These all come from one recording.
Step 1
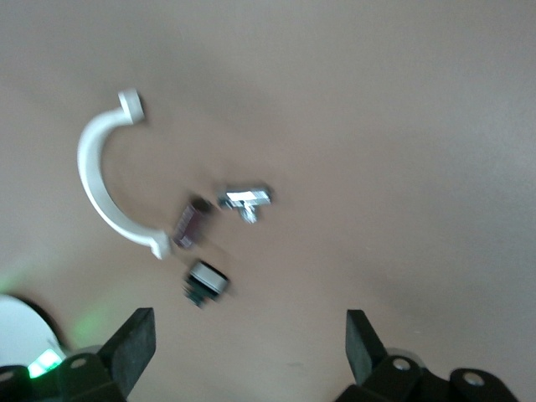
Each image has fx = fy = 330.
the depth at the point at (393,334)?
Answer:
16 in
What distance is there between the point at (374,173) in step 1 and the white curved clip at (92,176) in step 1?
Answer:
13 in
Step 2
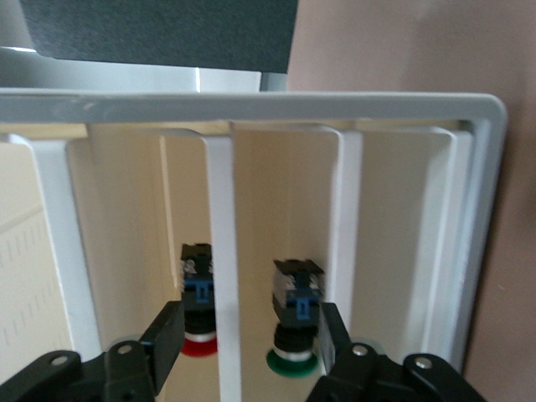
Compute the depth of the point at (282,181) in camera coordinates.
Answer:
9 in
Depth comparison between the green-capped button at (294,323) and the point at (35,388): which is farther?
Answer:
the green-capped button at (294,323)
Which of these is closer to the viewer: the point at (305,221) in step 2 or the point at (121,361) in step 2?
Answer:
the point at (121,361) in step 2
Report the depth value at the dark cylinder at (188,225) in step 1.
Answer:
15 in
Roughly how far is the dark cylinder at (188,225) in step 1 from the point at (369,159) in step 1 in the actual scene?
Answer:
8 in
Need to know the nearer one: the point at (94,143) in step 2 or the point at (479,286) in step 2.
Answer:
the point at (94,143) in step 2
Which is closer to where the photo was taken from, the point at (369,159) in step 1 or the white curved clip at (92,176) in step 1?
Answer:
the point at (369,159) in step 1
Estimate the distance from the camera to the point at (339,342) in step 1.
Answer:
17 in
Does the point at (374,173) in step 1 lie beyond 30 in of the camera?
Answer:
no
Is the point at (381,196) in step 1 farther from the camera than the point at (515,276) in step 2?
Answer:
yes
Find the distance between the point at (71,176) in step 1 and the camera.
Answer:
17 in
